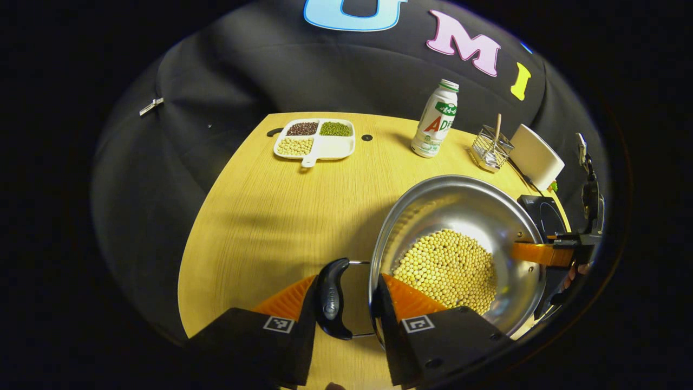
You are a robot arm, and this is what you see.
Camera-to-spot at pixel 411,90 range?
44.2 cm.
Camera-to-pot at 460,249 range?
20.5 cm.
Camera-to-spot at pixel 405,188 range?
29.2 cm.
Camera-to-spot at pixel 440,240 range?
21.5 cm.
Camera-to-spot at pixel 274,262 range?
18.9 cm.
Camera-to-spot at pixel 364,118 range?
47.3 cm.
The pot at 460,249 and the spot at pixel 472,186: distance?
10.5 cm.
